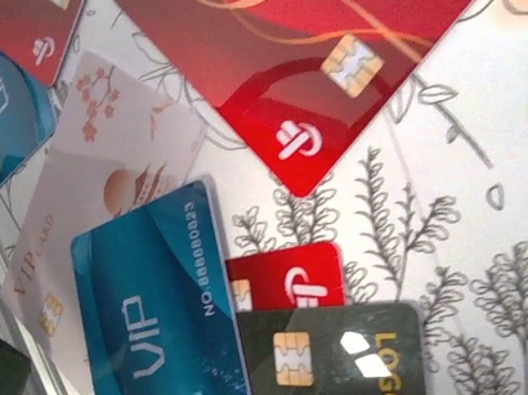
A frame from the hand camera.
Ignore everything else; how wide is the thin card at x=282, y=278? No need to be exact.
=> about 12 mm
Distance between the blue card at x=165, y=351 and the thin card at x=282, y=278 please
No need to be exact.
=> about 38 mm
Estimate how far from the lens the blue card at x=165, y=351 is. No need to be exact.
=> about 137 mm
